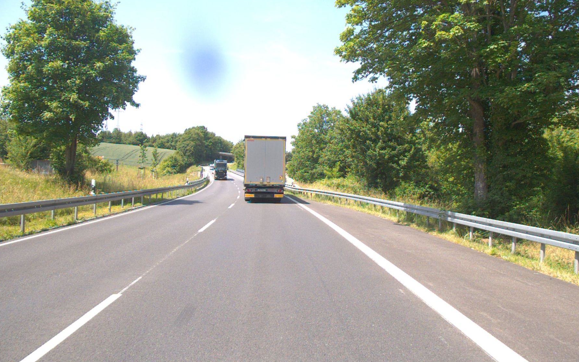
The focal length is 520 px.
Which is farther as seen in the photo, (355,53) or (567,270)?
(355,53)

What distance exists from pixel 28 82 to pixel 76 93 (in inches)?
112

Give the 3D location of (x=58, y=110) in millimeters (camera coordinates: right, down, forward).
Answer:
(-12053, -3518, 27557)

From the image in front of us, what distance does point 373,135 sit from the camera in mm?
37008

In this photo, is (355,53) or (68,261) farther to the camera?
(355,53)

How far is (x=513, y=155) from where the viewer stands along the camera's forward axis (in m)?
16.9

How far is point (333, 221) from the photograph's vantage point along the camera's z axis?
17.5 m

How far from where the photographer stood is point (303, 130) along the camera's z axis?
255ft

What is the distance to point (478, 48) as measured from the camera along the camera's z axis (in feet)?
51.6

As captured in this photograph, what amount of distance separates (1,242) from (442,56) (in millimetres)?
13426

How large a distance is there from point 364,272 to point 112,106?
2234 cm

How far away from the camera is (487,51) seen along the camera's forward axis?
1547 cm

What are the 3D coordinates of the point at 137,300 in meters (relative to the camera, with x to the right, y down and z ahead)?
(-1.81, 1.35, 6.28)

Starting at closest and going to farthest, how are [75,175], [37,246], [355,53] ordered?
[37,246], [355,53], [75,175]

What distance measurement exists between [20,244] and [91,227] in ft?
11.2

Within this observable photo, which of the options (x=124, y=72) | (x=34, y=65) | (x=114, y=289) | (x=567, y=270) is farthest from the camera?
(x=124, y=72)

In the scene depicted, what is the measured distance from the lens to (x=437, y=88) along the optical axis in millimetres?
17135

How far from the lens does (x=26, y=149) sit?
53.1m

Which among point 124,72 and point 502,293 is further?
point 124,72

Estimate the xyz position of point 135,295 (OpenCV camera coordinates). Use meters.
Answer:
(-1.91, 1.35, 6.54)

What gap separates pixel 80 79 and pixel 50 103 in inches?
75.6

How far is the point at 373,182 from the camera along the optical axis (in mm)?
38087

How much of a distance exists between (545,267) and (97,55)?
27.1 meters
